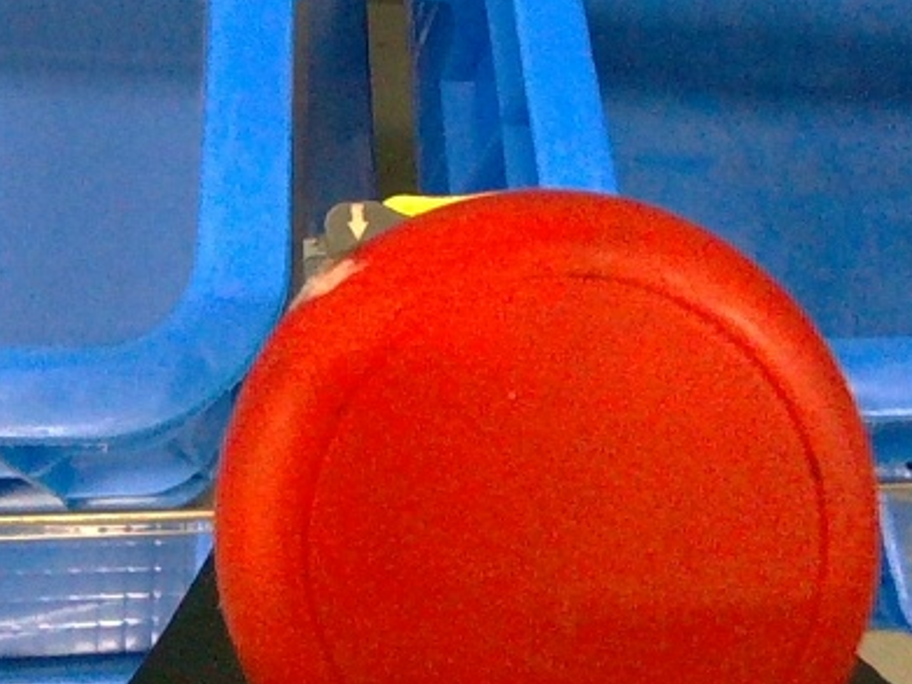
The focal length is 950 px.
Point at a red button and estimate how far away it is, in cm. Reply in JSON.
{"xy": [546, 479], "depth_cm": 5.5}
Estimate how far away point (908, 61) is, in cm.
40.4
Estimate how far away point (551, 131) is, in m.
0.167
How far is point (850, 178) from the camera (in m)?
0.375
